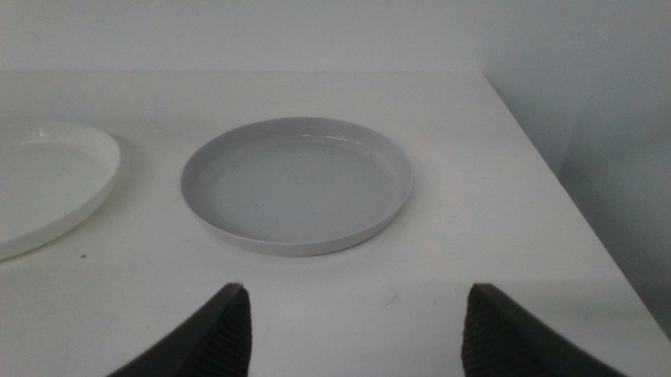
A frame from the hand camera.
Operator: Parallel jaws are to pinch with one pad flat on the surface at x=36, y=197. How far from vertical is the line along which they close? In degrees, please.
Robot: 1°.
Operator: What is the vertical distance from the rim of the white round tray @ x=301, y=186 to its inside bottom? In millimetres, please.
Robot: 17 millimeters.
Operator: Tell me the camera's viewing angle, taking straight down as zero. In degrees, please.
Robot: 54°.
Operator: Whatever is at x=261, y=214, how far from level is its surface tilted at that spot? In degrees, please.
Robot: 1°.
